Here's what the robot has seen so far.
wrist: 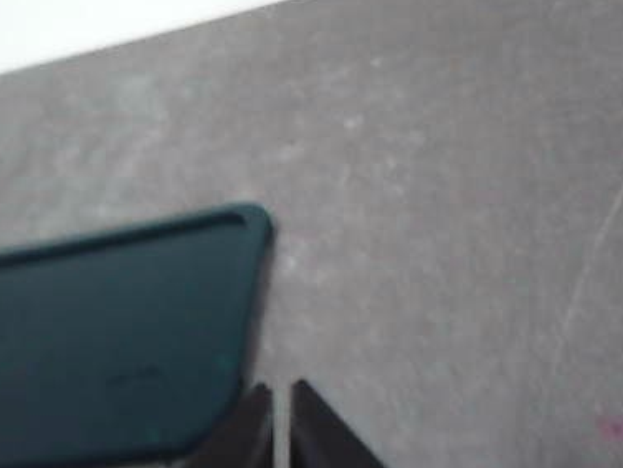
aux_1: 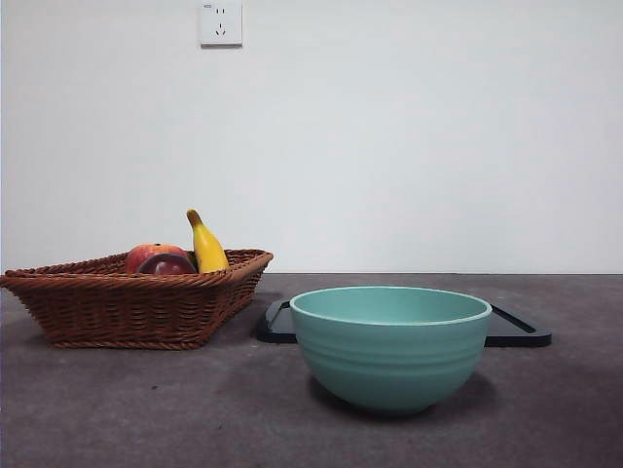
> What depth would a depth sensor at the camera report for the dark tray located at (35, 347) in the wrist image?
35.8 centimeters, roughly.
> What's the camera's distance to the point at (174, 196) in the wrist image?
Roughly 44.9 centimeters.
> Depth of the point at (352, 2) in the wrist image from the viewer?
Close to 63.9 centimeters.
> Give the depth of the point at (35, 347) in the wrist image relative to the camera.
I'd estimate 35.8 centimeters.
